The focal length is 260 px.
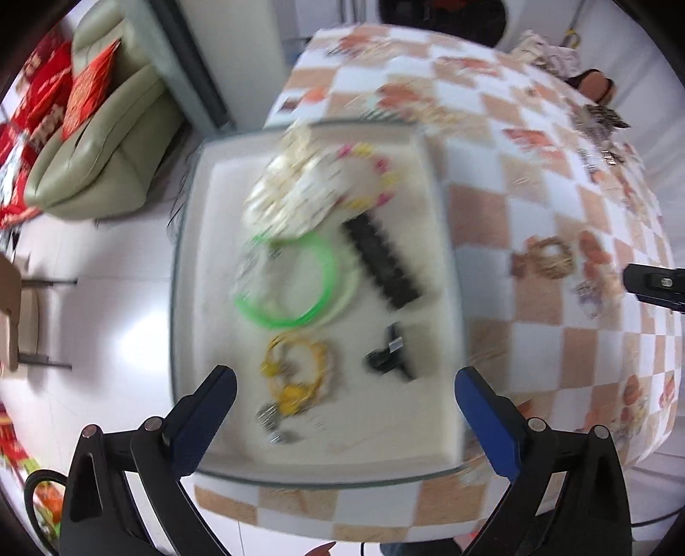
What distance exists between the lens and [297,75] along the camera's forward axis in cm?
26.7

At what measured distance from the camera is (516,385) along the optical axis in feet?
0.61

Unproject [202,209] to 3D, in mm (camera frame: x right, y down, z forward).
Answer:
(-136, -79, 218)

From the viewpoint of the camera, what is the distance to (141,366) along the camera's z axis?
746 millimetres

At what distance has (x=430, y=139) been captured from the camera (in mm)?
237

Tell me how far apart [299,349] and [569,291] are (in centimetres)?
26.9

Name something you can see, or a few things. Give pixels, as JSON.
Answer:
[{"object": "pink-and-yellow bead bracelet", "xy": [381, 171]}, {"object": "green sofa", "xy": [103, 141]}]

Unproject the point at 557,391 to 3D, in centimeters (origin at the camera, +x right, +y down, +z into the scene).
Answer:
(20.5, 9.6, 18.1)

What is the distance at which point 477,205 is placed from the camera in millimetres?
220

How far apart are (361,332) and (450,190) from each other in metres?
0.16

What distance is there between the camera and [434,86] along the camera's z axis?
257 millimetres

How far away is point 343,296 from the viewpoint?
0.20m

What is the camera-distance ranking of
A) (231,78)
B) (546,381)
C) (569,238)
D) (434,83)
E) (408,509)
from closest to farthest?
(408,509) < (546,381) < (569,238) < (434,83) < (231,78)

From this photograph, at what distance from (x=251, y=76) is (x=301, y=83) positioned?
26.49 inches

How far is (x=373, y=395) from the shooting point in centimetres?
18.6

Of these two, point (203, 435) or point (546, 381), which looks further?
point (546, 381)

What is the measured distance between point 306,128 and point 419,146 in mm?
99

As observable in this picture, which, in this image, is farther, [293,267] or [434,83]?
[434,83]
